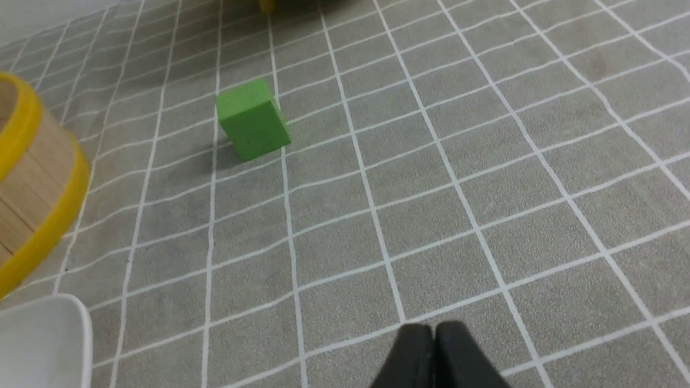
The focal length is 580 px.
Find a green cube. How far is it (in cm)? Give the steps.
Pixel: (250, 120)
Endpoints: (237, 86), (264, 153)
Apparent span = sqrt((264 - 237)**2 + (153 - 86)**2) = 72 px
Actual span ~ 4.9 cm
Distance = focal length * actual span / apparent span = 580 * 4.9 / 72 = 39.5 cm
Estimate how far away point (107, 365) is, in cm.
30.0
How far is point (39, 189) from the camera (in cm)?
38.0
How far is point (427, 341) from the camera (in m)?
0.105
